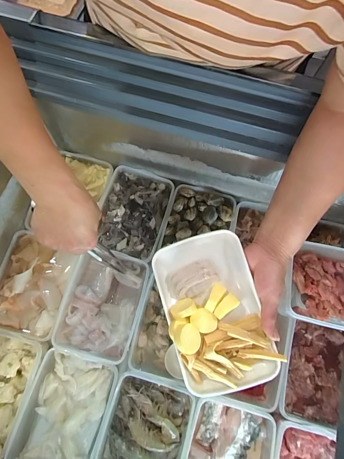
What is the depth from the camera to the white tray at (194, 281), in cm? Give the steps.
Edge pixels: (189, 237), (239, 391)
Actual size across the line of sight ≈ 22.7 cm
Size in the image = √((239 − 189)² + (391 − 237)²) = 162 px
Focal length ≈ 280 px
Depth = focal length × actual size ÷ size in the image = 280 × 22.7 ÷ 162 = 39.2 cm
